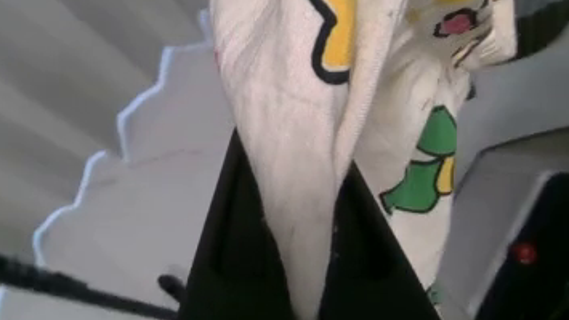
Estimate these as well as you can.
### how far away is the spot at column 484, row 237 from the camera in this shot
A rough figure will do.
About 0.8 m from the camera.

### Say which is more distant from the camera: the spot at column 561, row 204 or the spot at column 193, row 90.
Farther: the spot at column 193, row 90

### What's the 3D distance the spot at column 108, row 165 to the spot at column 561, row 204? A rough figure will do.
I'd say 1.1 m.

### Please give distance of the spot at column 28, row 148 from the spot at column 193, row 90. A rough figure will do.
I'd say 0.5 m.

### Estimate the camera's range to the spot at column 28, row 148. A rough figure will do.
1.3 m or so.

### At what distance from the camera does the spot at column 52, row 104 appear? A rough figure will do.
The camera is 1.3 m from the spot at column 52, row 104.

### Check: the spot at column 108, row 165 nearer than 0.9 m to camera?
no

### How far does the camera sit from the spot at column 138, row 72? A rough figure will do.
Looks like 1.4 m.

